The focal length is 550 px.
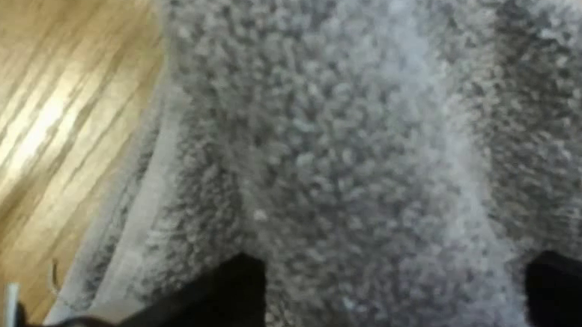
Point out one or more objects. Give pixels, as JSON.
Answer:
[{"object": "towel", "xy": [338, 117]}]

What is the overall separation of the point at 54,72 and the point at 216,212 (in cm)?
5.7

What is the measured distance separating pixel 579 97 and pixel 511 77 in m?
0.015

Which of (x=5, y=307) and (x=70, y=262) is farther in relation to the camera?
(x=70, y=262)

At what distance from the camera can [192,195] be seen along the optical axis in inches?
5.11

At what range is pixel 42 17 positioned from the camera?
14.0 centimetres

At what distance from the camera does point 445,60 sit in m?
0.127

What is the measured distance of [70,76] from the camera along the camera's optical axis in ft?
0.463

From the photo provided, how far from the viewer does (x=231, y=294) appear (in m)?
0.115

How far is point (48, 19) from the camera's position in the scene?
0.140 meters

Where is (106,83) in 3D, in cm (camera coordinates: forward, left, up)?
(14.1, 4.8, 2.1)

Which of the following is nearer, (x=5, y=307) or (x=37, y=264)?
(x=5, y=307)

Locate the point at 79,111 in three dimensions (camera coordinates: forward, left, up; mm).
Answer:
(142, 55, 14)

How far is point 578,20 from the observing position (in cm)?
12.4

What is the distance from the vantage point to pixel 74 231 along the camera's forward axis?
14.5 centimetres

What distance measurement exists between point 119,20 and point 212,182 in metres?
0.050

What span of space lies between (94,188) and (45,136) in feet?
0.060

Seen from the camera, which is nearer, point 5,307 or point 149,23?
point 5,307
